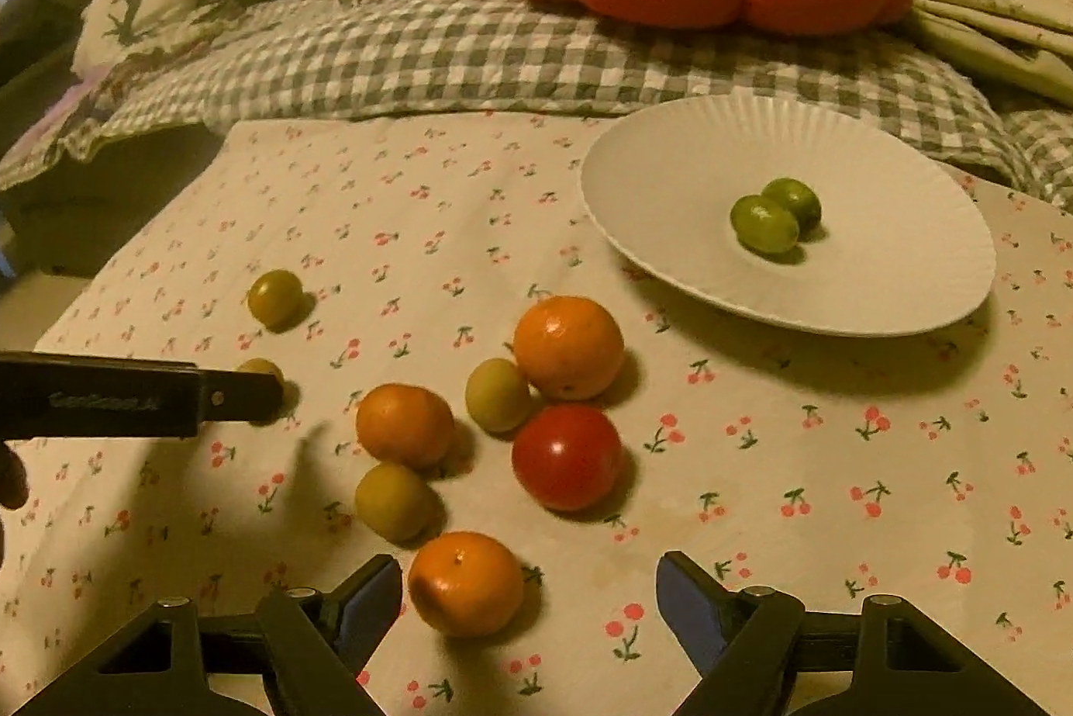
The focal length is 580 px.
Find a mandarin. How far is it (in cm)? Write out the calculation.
Position in the image: (466, 583)
Edge pixels: (466, 531), (466, 640)
Size in pixels = 640 − 531 = 109 px
Actual size ≈ 3.3 cm
Depth = focal length × actual size / size in pixels = 580 × 3.3 / 109 = 17.6 cm
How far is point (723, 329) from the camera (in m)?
0.234
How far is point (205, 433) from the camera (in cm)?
24.5
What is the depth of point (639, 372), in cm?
23.0
